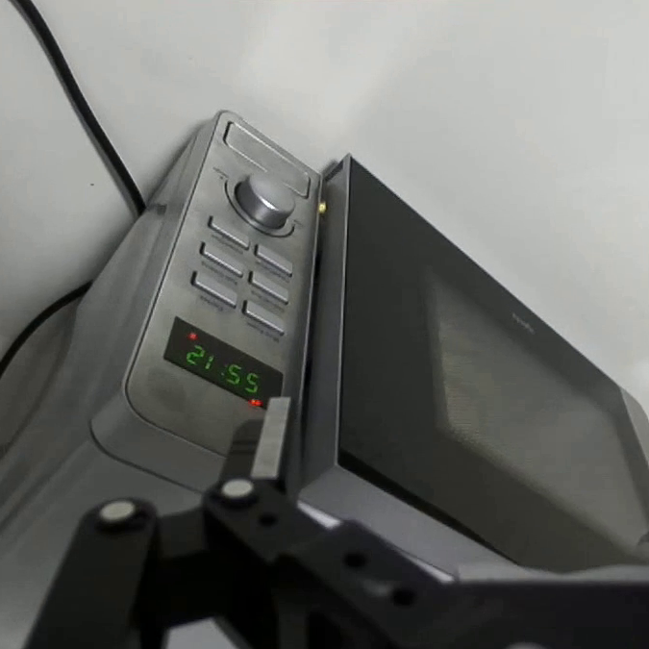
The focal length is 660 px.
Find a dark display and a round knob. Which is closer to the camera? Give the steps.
Dark display: at (199, 353), depth: about 27.2 cm
Round knob: at (263, 196), depth: about 34.8 cm
Compare the depths: 27.2 < 34.8
Closer to the camera: dark display
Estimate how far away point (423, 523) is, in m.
0.279
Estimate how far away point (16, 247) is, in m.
0.495
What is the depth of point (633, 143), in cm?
42.8
